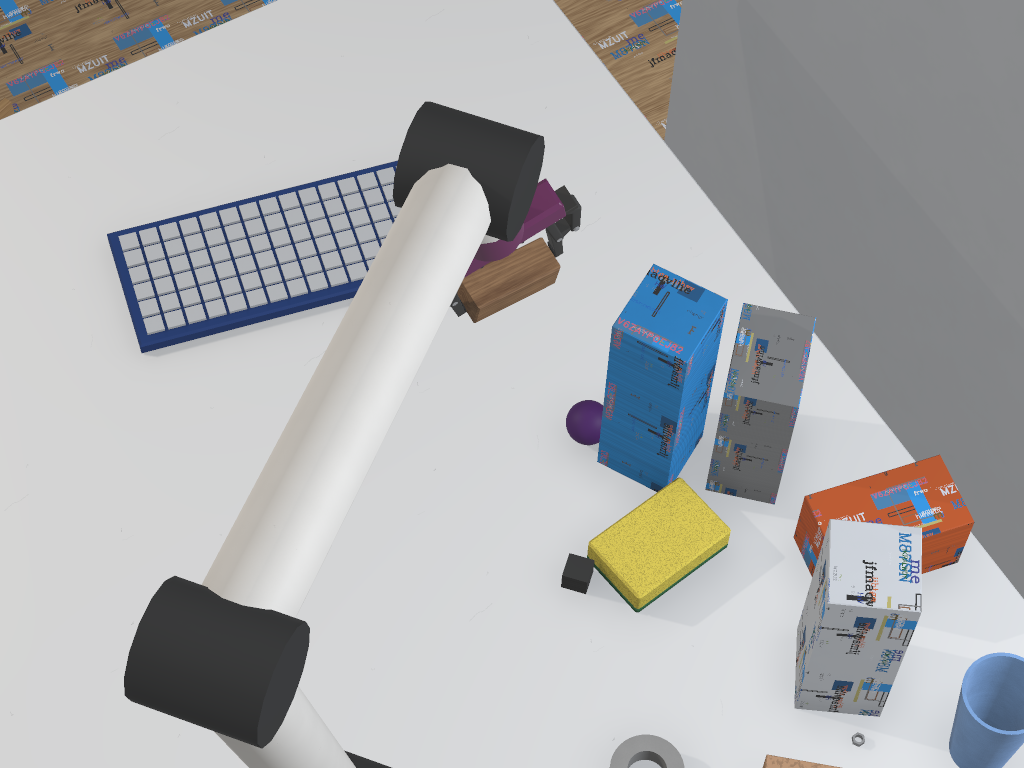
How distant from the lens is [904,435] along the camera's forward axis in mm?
2702

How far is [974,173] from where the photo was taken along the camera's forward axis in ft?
7.527

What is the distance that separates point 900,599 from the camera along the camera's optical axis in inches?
68.53

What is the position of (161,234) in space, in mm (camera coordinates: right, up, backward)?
(-322, 138, -2122)

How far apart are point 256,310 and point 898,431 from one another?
3.076ft

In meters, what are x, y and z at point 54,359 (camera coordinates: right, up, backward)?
(-0.410, 0.022, -2.069)

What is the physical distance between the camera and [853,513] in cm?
191.9

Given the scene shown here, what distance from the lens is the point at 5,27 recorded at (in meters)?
3.387

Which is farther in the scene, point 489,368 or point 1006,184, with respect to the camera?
point 1006,184

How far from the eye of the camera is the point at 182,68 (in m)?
2.245

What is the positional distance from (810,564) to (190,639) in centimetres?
84.3

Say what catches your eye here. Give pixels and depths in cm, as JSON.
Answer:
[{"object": "ball", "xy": [585, 422], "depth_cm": 200.4}, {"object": "sponge", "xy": [658, 544], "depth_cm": 195.1}]

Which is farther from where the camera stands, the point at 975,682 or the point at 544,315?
the point at 544,315

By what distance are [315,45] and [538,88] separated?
0.224 m

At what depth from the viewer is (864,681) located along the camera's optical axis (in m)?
1.850

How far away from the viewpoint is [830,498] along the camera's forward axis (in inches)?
75.81

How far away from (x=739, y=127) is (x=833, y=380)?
719 millimetres

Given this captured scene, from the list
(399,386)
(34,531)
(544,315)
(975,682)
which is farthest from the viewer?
(544,315)
